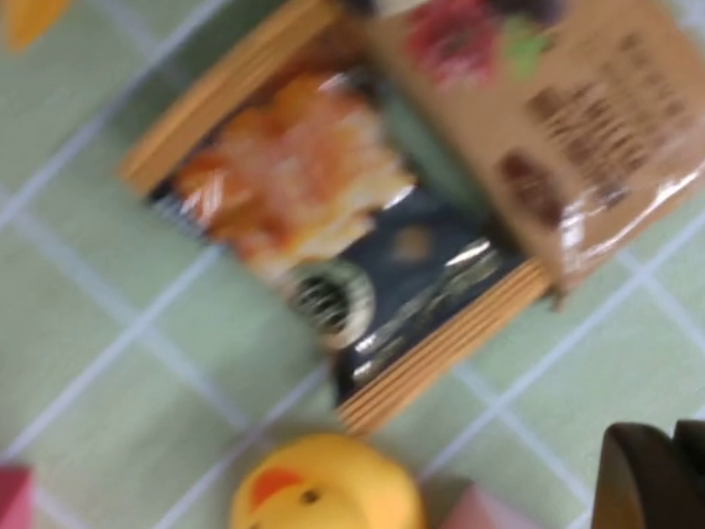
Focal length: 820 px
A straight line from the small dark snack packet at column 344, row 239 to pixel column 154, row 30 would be 67 mm long.
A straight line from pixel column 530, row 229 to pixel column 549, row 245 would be 6 mm long.
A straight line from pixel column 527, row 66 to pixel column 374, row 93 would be 34 mm long.
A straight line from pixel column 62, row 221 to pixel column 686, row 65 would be 151 mm long.
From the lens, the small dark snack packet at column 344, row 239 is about 188 mm away.
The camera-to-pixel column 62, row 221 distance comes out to 202 mm.
